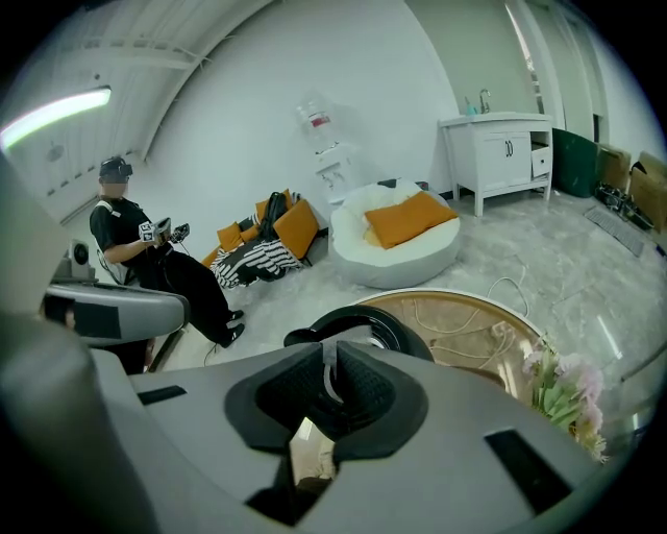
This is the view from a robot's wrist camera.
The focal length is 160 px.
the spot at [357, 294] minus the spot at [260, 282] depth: -0.7 metres
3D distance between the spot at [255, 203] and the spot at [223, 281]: 1.1 metres
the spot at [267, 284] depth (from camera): 1.6 metres
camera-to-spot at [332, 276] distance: 1.3 metres
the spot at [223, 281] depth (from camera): 1.8 metres
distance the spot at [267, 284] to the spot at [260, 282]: 0.2 metres
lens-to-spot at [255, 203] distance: 1.7 metres
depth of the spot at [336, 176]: 1.2 metres
